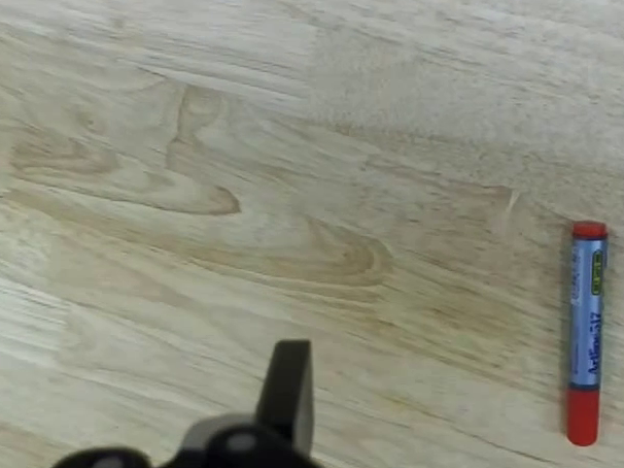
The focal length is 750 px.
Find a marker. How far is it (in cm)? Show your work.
Location: (591, 232)
Edges: (581, 444), (591, 222)
Apparent size = √((591 − 581)² + (444 − 222)²) = 222 px
Actual size ≈ 13.0 cm
Distance = focal length × actual size ÷ apparent size = 750 × 13.0 ÷ 222 = 43.9 cm
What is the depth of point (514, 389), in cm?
44.6
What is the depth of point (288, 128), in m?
0.426
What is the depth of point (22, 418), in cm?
50.6
